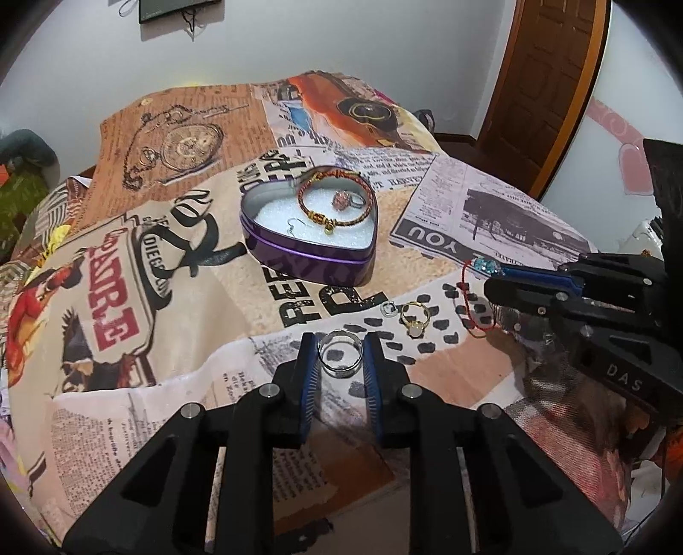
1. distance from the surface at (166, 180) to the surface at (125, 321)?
31.3 cm.
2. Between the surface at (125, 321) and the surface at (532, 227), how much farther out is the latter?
8.5 cm.
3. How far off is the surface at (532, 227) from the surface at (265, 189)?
26.7 cm.
